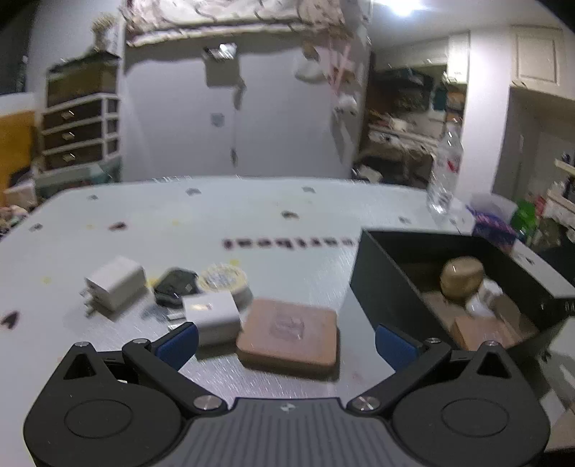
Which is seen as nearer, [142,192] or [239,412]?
[239,412]

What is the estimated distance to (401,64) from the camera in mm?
2137

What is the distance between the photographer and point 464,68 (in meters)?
1.31

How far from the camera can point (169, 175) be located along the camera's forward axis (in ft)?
3.60

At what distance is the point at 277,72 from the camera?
948 millimetres

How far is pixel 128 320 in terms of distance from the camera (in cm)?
21.0

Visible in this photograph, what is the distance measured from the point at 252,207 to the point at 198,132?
81.1 centimetres

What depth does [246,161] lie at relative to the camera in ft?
3.75

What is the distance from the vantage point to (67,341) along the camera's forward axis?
0.564ft

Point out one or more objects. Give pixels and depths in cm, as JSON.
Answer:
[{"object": "round tape roll", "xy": [225, 278], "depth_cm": 25.2}, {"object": "white adapter", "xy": [212, 316], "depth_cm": 19.4}, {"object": "white plug charger", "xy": [115, 282], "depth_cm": 21.2}, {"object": "black box", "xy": [389, 287], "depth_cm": 20.5}]

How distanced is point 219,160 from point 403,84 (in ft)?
8.94

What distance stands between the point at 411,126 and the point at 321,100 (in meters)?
1.99

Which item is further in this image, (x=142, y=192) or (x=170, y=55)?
(x=170, y=55)

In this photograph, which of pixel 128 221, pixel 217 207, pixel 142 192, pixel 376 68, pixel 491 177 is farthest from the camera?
pixel 376 68

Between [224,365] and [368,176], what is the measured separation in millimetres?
1210

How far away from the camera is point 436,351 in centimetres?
8.2

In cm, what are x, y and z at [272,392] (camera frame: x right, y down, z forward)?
(-1.0, 9.0, 17.1)

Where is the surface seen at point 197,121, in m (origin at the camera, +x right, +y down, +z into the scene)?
(-0.392, -0.610, 1.008)
